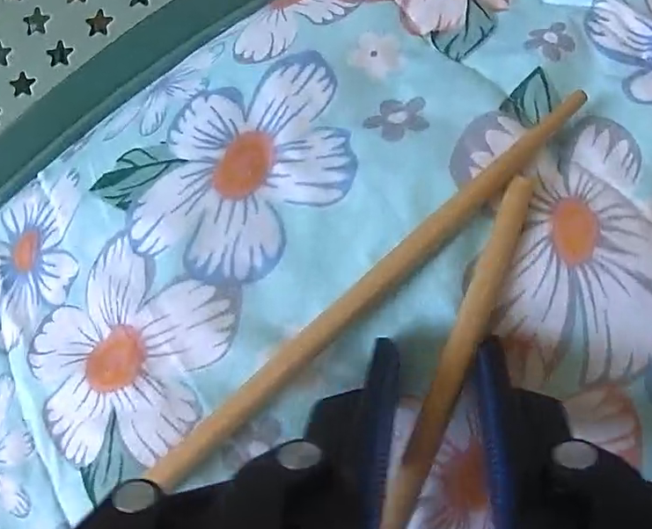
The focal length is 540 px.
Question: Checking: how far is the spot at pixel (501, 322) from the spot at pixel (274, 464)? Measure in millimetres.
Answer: about 63mm

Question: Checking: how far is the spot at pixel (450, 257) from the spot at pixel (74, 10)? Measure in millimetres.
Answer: about 155mm

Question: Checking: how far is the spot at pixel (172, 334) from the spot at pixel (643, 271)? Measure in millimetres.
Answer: about 118mm

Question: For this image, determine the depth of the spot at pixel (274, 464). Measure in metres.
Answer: about 0.080m

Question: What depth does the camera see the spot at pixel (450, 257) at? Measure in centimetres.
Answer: about 12.6cm

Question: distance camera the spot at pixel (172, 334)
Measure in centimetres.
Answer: about 13.6cm

